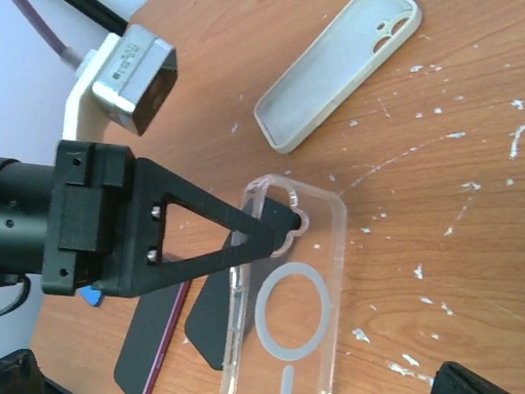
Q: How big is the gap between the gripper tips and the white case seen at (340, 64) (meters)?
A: 0.313m in a straight line.
